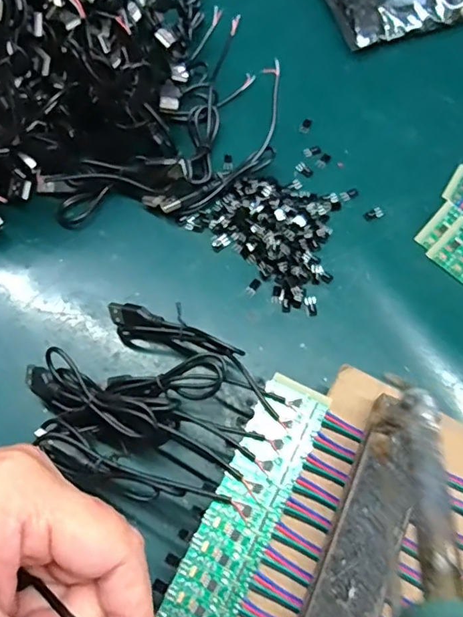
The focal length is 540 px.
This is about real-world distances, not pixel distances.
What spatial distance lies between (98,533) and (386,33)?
41.1 centimetres

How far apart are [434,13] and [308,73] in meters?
0.111

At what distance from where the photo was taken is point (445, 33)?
426 mm

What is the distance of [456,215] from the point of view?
1.149ft

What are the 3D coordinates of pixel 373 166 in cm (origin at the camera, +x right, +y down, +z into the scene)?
(10.1, -10.1, 38.5)

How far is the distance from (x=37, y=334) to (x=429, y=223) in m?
0.263

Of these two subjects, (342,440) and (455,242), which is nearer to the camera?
(342,440)

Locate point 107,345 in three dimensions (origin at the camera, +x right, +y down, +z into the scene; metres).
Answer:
(-0.077, 0.023, 0.330)

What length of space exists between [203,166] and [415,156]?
0.154 meters

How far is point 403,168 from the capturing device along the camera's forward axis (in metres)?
0.386

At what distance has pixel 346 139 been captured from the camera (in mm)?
393

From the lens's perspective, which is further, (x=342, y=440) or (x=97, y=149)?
(x=97, y=149)

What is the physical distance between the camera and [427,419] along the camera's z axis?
203mm

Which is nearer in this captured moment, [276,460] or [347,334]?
[276,460]

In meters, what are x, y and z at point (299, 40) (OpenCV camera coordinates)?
(0.053, -0.212, 0.424)

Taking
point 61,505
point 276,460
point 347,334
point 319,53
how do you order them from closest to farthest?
point 61,505 < point 276,460 < point 347,334 < point 319,53

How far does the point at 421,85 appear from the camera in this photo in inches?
16.27

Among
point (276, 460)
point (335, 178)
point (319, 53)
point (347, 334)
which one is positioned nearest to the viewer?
point (276, 460)

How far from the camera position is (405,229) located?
363mm

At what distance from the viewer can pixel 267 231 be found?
356mm

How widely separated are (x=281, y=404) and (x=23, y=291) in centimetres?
18.4

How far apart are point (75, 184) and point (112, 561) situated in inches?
10.48

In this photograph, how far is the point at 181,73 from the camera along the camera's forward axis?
38.6cm
